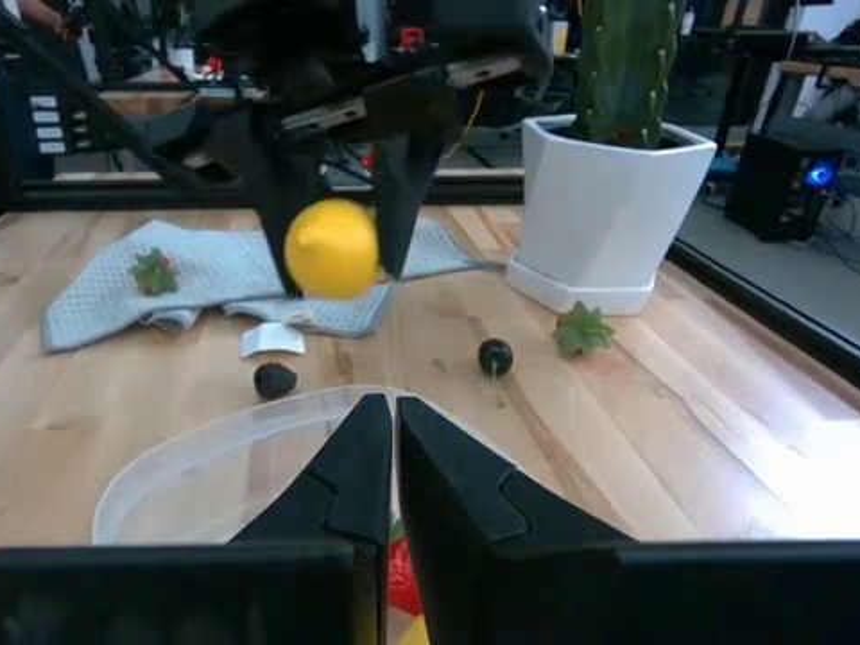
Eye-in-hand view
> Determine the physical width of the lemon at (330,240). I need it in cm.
Looks like 3.6cm.
